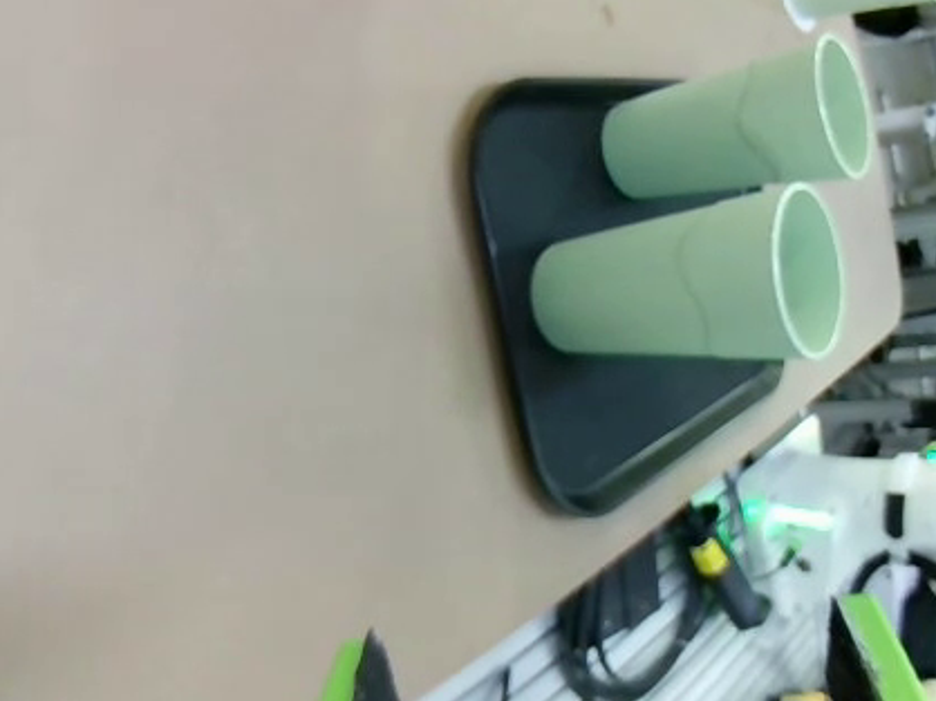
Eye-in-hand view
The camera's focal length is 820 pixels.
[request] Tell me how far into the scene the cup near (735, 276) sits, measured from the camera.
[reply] Estimated at 36.8cm.
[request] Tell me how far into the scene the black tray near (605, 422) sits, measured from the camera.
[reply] Estimated at 51.3cm.
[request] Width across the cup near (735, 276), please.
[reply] Something like 7.0cm.
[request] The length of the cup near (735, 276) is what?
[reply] I'd guess 17.3cm.
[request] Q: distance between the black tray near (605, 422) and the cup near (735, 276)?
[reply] That's roughly 17.5cm.
